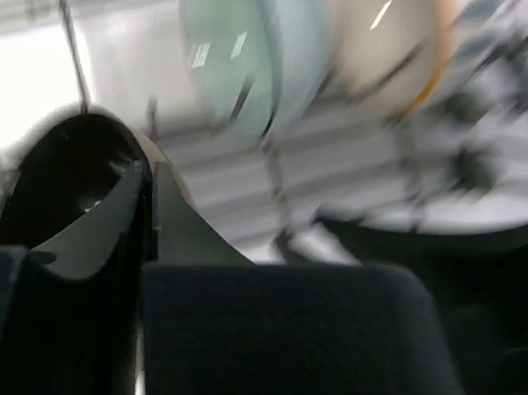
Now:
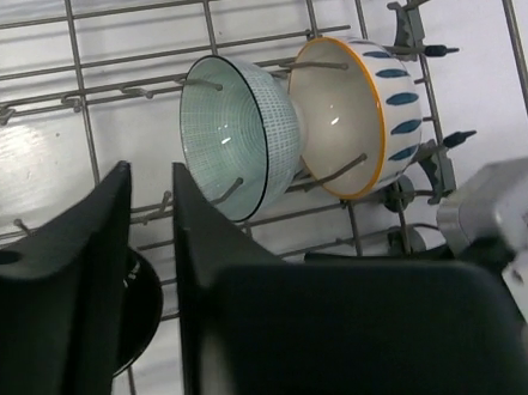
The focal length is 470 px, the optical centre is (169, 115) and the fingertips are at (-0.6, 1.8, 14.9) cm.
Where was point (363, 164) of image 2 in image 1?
[411, 73]
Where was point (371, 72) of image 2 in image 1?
out of view
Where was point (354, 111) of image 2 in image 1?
[402, 3]
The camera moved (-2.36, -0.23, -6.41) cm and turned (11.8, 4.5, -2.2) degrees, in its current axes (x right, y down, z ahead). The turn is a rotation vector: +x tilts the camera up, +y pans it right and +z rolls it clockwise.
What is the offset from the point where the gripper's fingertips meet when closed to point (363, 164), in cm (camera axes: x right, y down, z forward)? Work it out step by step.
In image 1: (411, 73)
Lens distortion: too large to triangulate
Estimated depth: about 30.1 cm
Right of the camera = (x - centre x) * depth / focal length = (363 - 169) * 30.1 / 470 = 12.4 cm
Down from the camera = (y - centre y) * depth / focal length = (164 - 115) * 30.1 / 470 = 3.1 cm
Offset = (right, down, depth) - fingertips = (12.4, 3.1, 30.1) - (-0.6, 1.8, 14.9) = (13.0, 1.3, 15.2) cm
Would closing now pinch that exact spot? no
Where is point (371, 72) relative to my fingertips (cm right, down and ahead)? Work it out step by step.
In image 1: out of view, so can't triangulate
Estimated depth: about 28.2 cm
Right of the camera = (x - centre x) * depth / focal length = (371 - 169) * 28.2 / 470 = 12.1 cm
Down from the camera = (y - centre y) * depth / focal length = (72 - 115) * 28.2 / 470 = -2.6 cm
Offset = (right, down, depth) - fingertips = (12.1, -2.6, 28.2) - (-0.6, 1.8, 14.9) = (12.7, -4.4, 13.3) cm
Would closing now pinch that exact spot? no
